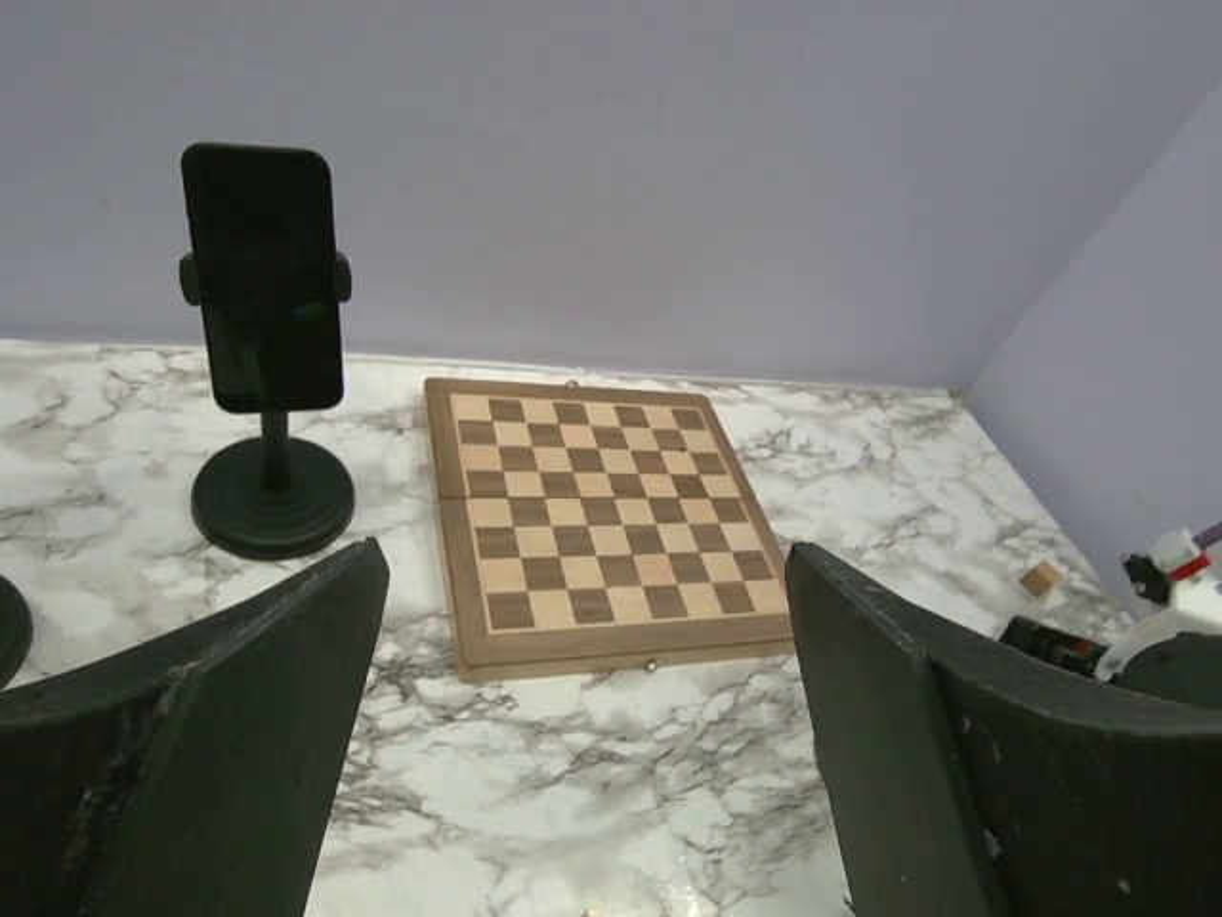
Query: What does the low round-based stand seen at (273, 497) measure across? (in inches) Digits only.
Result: 4.2
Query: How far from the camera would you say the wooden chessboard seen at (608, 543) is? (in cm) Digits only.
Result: 60.2
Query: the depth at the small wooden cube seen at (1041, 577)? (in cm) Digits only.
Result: 75.1
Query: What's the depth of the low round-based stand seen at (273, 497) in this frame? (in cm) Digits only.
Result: 54.4
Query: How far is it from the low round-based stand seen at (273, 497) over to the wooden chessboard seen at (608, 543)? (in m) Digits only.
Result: 0.254
